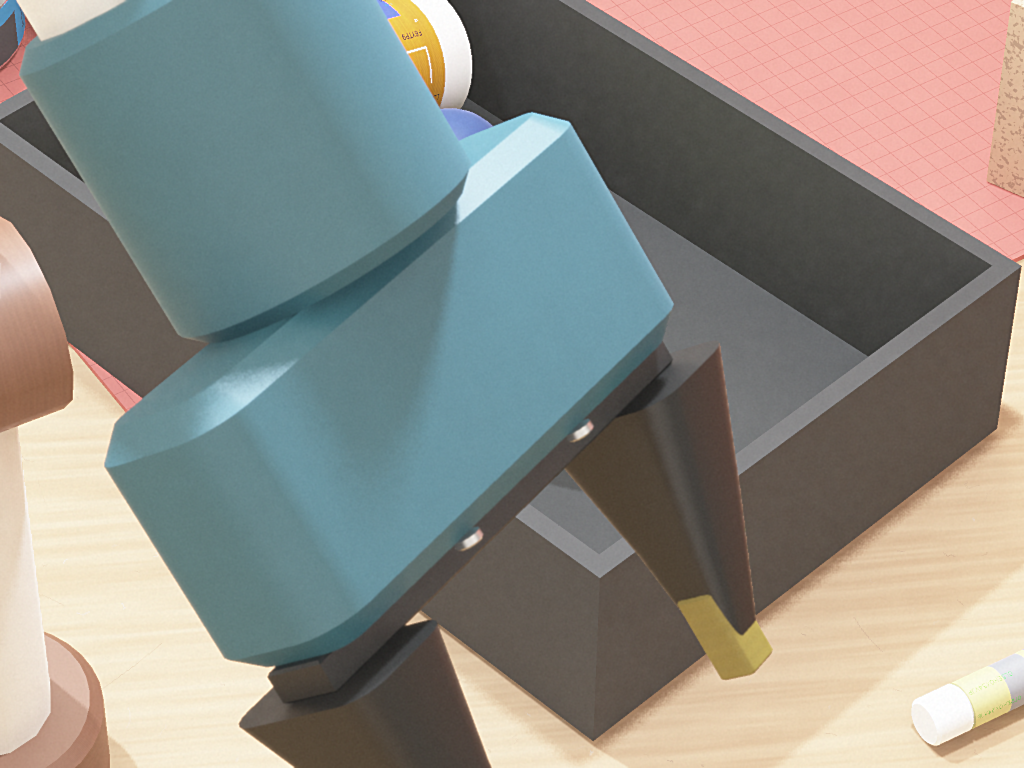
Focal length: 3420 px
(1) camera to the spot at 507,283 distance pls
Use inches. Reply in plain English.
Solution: From the lens, the spot at 507,283 is about 22.1 in away.
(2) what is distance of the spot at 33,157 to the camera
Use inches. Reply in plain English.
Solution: The spot at 33,157 sits 45.6 in from the camera.
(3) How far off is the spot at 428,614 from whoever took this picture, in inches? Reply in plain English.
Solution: Along the camera's viewing axis, the spot at 428,614 is 43.7 in out.
